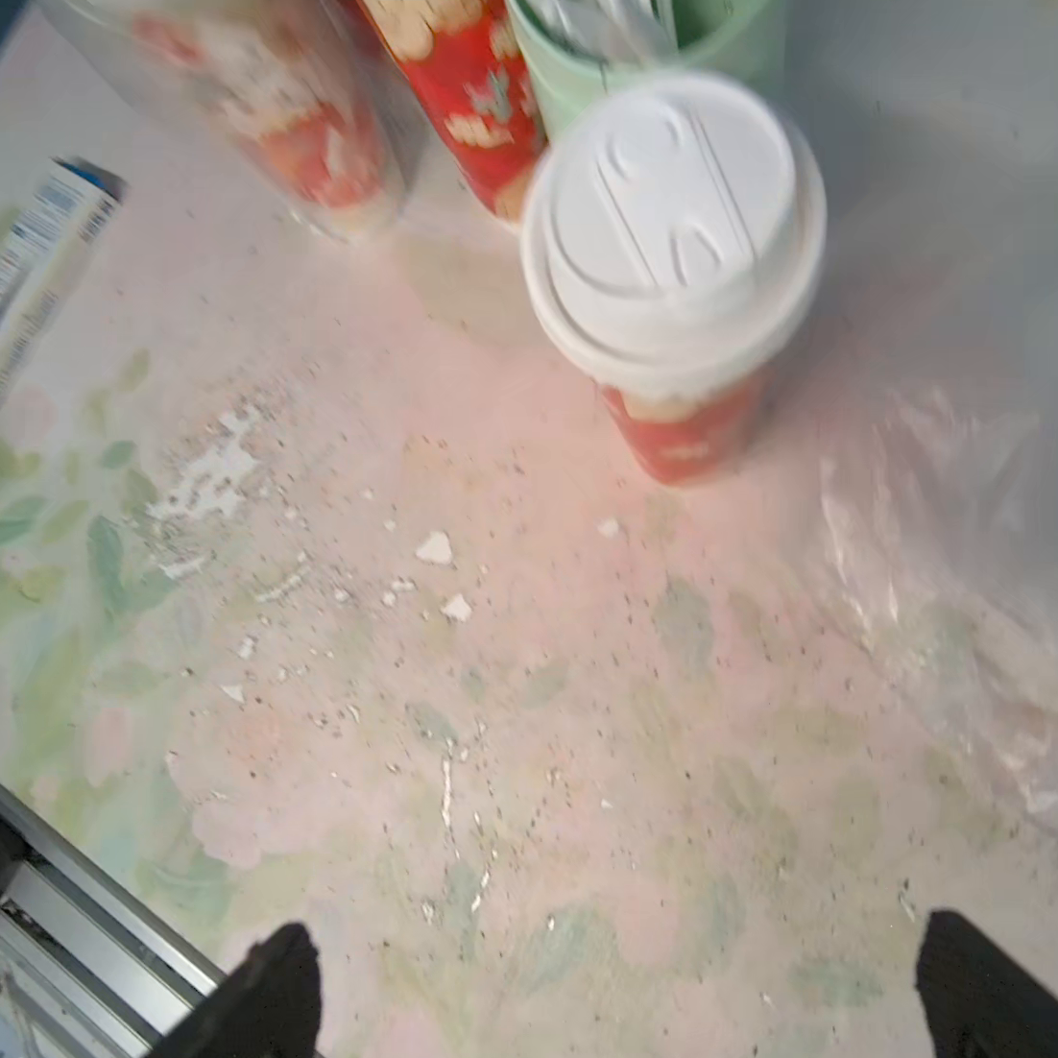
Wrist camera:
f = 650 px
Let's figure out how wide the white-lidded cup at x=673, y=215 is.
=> 87 millimetres
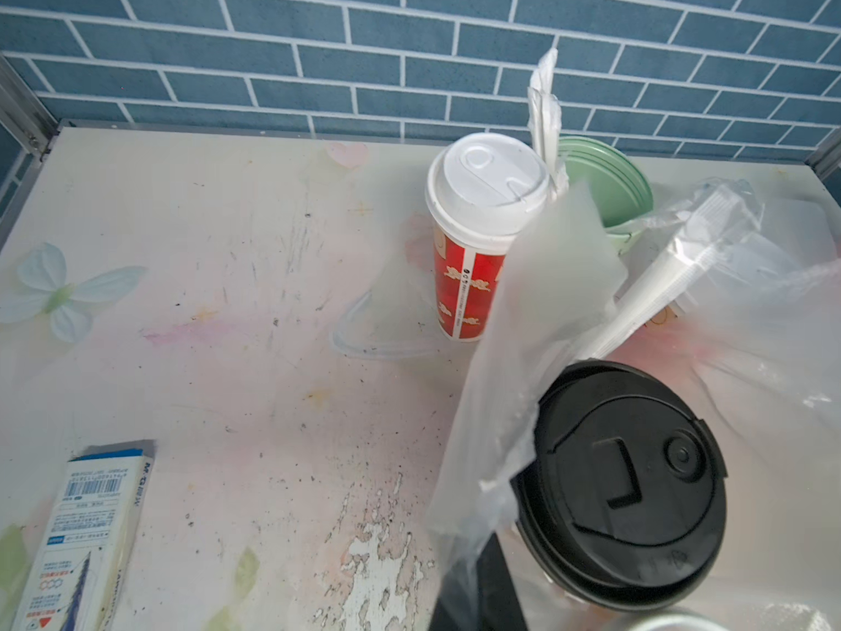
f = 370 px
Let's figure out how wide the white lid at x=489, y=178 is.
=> 69 millimetres
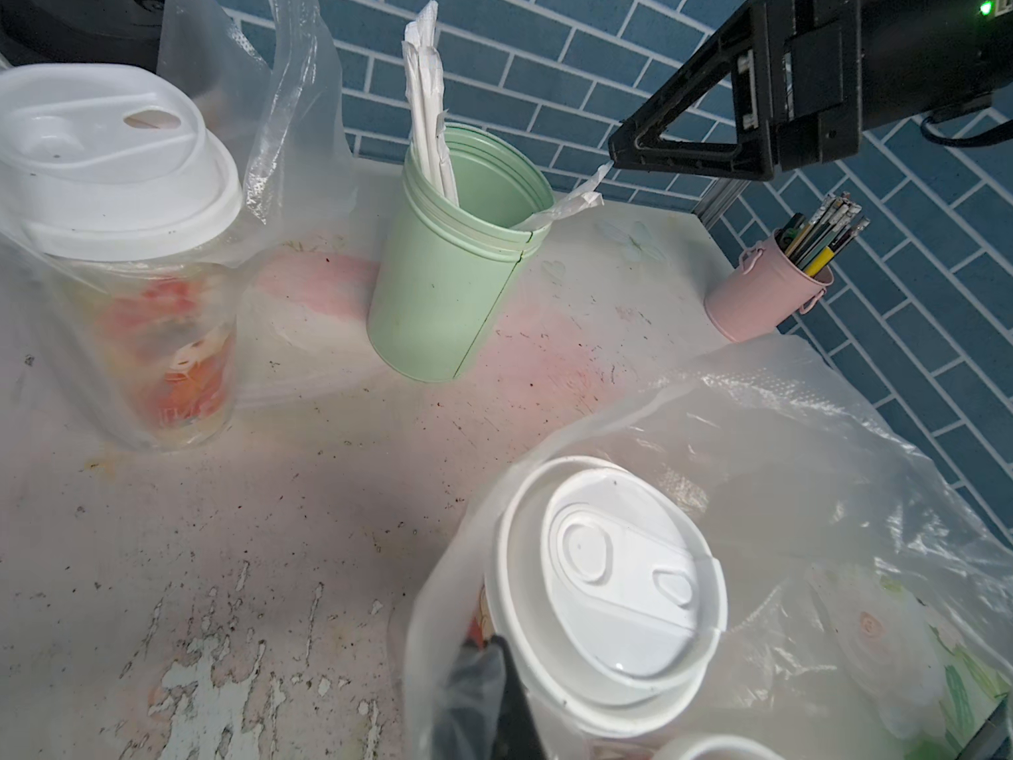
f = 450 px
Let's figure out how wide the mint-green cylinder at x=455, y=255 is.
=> 98 millimetres
